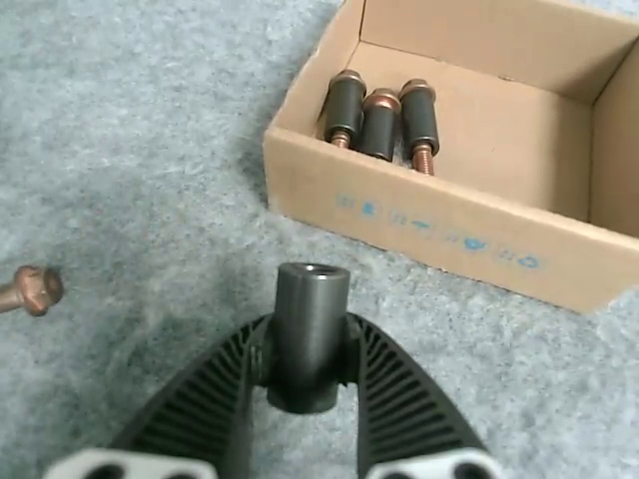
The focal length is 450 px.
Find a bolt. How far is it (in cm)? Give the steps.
Pixel: (36, 289)
Edge pixels: (28, 313), (34, 266)
Span in pixels = √((34 - 28)² + (313 - 266)²) = 47 px
Physical span ≈ 1.8 cm
Distance = focal length × physical span / span in pixels = 450 × 1.8 / 47 = 17.2 cm
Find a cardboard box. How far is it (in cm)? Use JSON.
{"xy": [526, 210], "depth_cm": 15.9}
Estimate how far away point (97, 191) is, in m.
0.209
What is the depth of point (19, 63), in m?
0.250
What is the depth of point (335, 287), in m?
0.116
